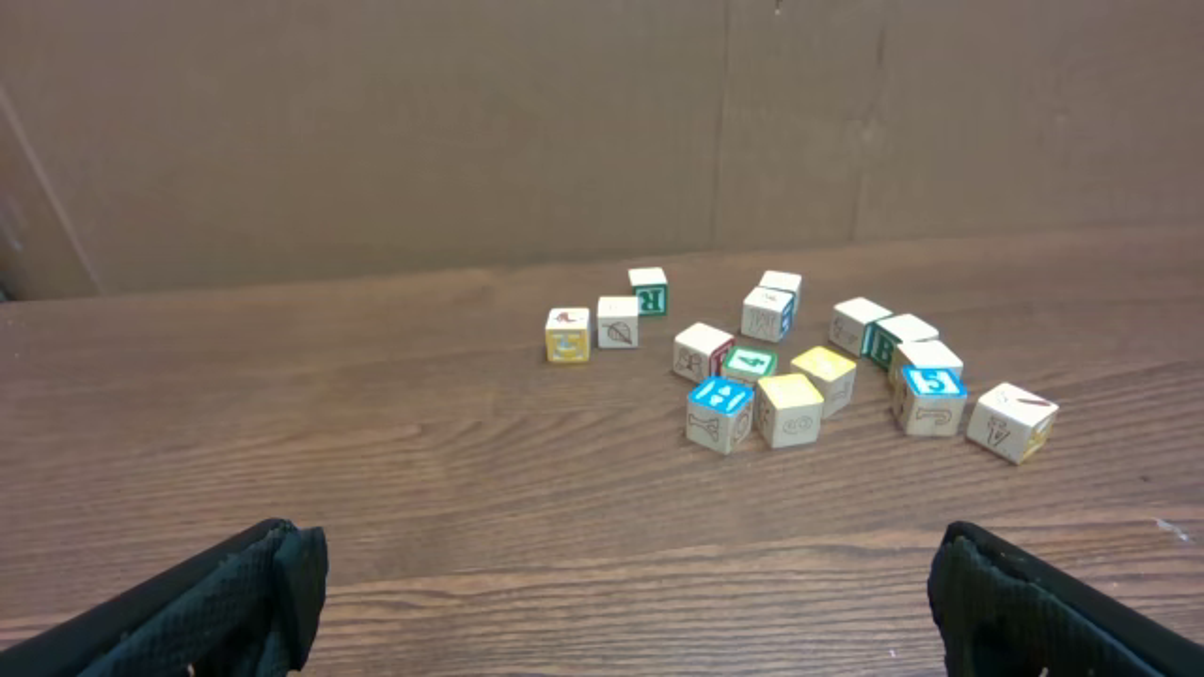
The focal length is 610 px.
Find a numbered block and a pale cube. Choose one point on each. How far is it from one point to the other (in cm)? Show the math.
Numbered block: pixel (787, 395), depth ≈ 35.9 cm
Pale cube: pixel (830, 369), depth ≈ 38.3 cm
Difference across the image ≈ 3.7 cm
Depth difference = 38.3 − 35.9 = 2.4 cm
Distance = √(difference across the image² + depth difference²) = √(3.7² + 2.4²) = 4.4 cm
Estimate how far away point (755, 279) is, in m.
0.574
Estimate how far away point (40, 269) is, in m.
0.651
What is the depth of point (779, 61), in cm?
55.2
